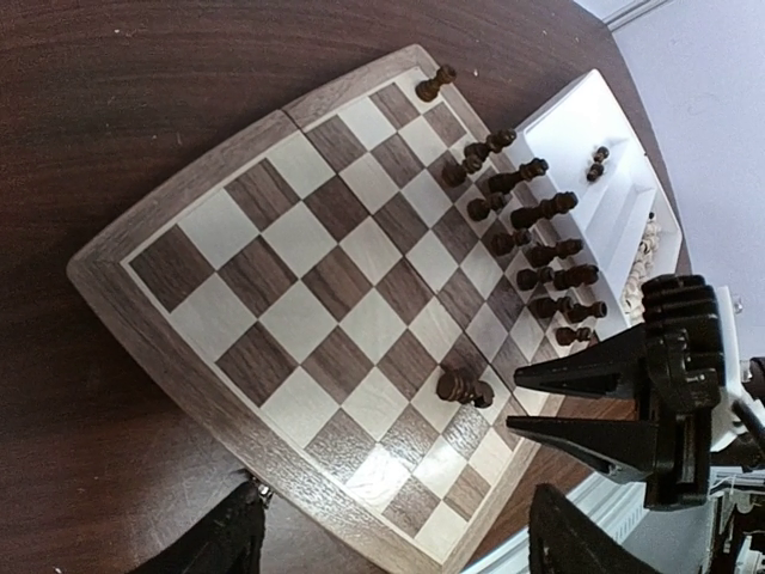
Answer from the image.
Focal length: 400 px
Identify whether the brown turned wooden chessman at (x=503, y=182) is left or right of the gripper in the image. right
Relative to my gripper, is the chessboard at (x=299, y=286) on the left or the right? left
Vertical offset of the chessboard w.r.t. gripper axis, gripper frame. 10 millimetres up
